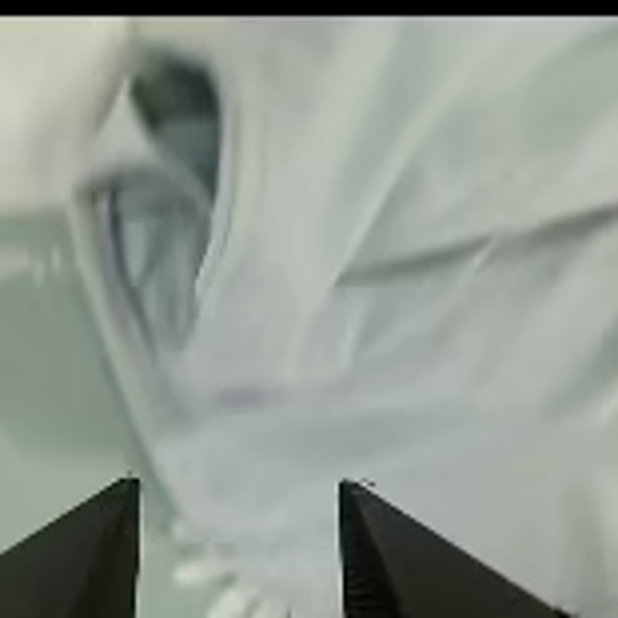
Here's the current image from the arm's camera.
Query: farther from camera: the spot at pixel <85, 205> or the spot at pixel <608, 57>? Answer in a sentence.
Result: The more distant is the spot at pixel <608, 57>.
Query: Is the distance from the camera to the spot at pixel <604, 344> greater than the distance to the spot at pixel <85, 297>? (Y/N)
Result: Y
Query: What's the spatial distance between the spot at pixel <285, 241> and the spot at pixel <85, 297>? I need it in centimeters. Tell me briefly.
Result: roughly 6.9 cm
Query: Range to the spot at pixel <285, 241>? I need it in centimeters. Answer in a sentence.
Result: The camera is 32.4 cm from the spot at pixel <285, 241>.
Query: Report the depth value at the spot at pixel <528, 137>. I need it in centimeters. Tell me briefly.
Result: 35.3 cm, roughly.
Query: depth from camera for the spot at pixel <564, 141>
I need it in centimeters. Tell me briefly.
Result: Close to 36.0 cm.
